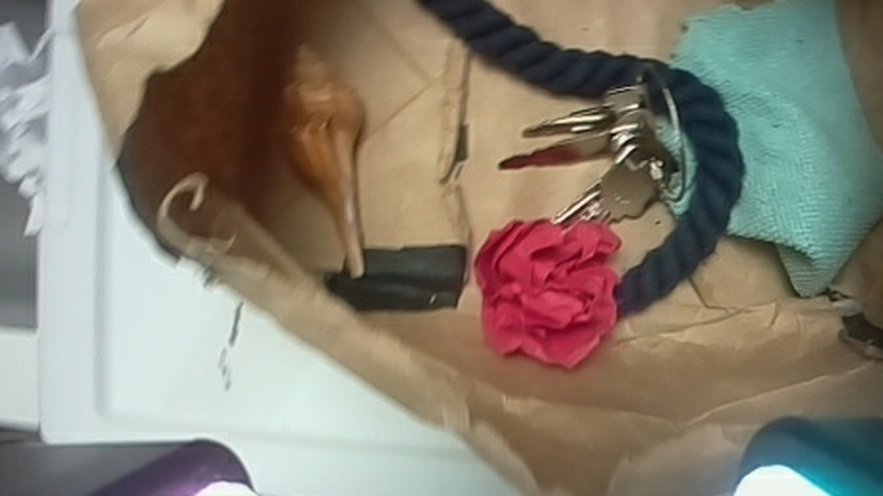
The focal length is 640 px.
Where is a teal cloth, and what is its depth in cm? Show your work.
Location: (822, 180)
Edge pixels: (748, 10), (835, 276)
Apparent size = √((835 - 748)² + (276 - 10)²) = 280 px
True size ≈ 10.5 cm
Depth = focal length · true size / apparent size = 640 · 10.5 / 280 = 24.0 cm
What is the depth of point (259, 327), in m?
0.259
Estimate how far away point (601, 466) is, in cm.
13.9
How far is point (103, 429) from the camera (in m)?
0.263
